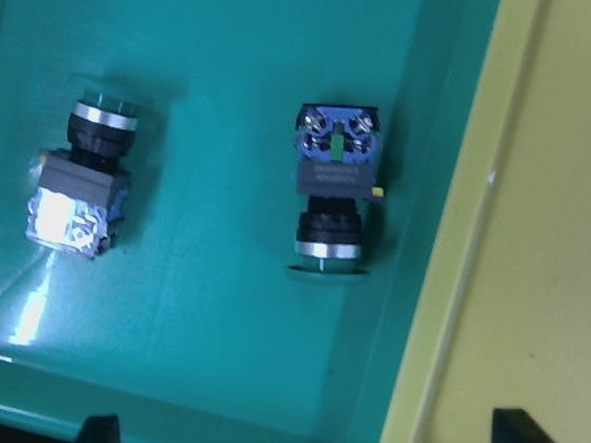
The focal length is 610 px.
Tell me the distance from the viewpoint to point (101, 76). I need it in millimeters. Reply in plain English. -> The range from the camera to point (101, 76) is 282 mm.
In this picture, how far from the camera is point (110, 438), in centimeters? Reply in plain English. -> Along the camera's viewing axis, point (110, 438) is 13.5 cm out.
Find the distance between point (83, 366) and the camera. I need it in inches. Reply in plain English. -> In camera coordinates, point (83, 366) has a depth of 11.8 in.
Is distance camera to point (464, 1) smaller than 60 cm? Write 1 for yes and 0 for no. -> 1
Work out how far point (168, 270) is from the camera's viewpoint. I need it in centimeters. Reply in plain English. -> From where the picture was taken, point (168, 270) is about 29.3 cm away.
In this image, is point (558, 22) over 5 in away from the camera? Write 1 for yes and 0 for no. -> 1
